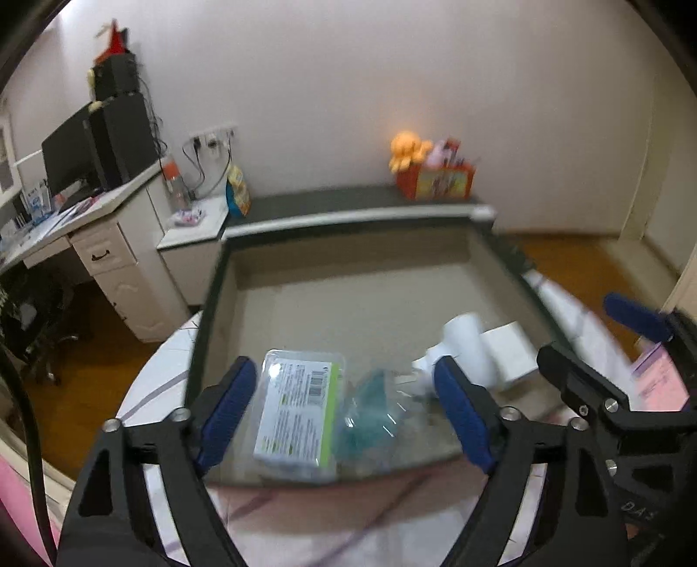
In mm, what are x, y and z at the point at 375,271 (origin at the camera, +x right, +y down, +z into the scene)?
(36, -17, 291)

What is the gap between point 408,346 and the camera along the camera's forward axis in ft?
0.723

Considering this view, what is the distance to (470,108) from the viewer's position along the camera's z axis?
3.270ft

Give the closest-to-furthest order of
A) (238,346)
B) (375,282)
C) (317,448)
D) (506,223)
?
(317,448) < (238,346) < (375,282) < (506,223)

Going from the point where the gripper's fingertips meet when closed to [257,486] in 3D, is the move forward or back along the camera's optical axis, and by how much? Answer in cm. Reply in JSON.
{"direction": "back", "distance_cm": 2.8}

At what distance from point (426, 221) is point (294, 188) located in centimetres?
107.4

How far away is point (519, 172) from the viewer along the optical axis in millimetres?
1248

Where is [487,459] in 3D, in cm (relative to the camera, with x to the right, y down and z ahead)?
(4.2, 4.9, 5.7)

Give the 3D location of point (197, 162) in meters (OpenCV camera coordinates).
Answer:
(-0.678, -0.585, 1.024)

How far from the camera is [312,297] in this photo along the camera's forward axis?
0.269 meters

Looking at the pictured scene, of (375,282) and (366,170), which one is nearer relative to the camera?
(375,282)

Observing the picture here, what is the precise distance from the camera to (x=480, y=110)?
1002mm

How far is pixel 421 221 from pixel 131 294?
1112 mm

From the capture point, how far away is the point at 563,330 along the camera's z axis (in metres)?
0.153

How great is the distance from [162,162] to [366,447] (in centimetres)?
131.9

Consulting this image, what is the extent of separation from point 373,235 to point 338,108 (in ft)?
3.305

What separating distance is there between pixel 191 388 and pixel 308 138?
1.171 m

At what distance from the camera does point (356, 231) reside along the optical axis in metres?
0.275

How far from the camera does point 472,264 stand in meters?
0.283

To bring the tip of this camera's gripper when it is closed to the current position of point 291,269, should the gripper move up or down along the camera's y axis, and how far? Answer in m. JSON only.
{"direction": "up", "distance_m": 0.054}

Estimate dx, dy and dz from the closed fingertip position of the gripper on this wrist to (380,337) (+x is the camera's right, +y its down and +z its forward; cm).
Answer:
(3.4, 0.9, 9.9)

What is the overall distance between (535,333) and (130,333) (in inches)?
63.53

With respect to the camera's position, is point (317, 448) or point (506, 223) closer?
point (317, 448)

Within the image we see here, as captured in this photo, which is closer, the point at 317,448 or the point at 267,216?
the point at 317,448

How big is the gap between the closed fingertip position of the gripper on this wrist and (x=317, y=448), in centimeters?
5.9

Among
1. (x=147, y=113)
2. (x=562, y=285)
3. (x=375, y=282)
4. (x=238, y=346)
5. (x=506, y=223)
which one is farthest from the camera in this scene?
(x=506, y=223)

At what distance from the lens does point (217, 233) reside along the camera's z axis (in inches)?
36.36
